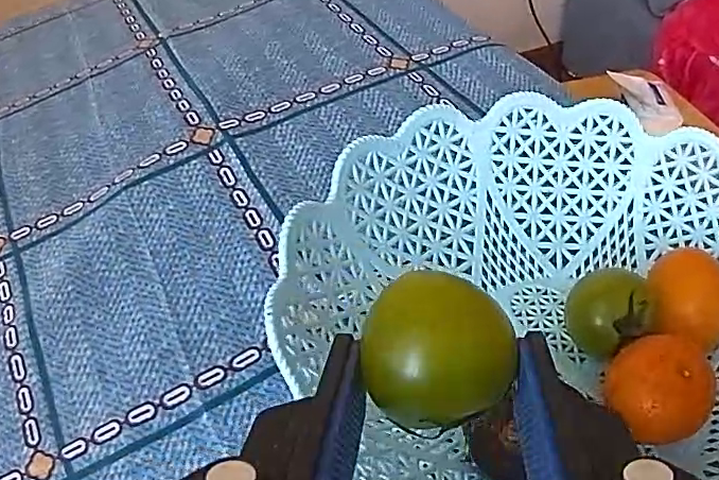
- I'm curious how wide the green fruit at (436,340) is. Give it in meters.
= 0.028
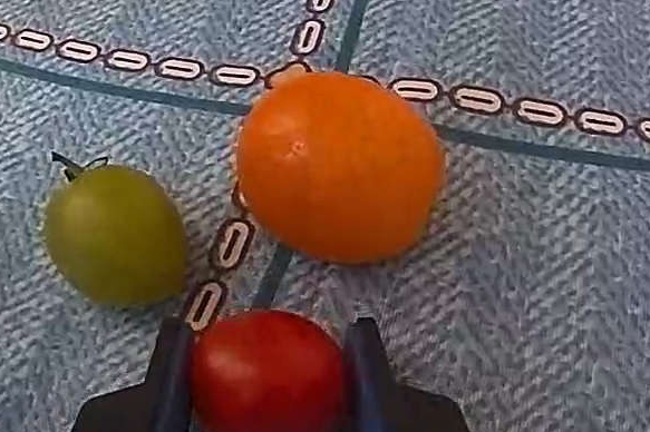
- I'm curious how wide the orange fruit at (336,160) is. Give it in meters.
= 0.039
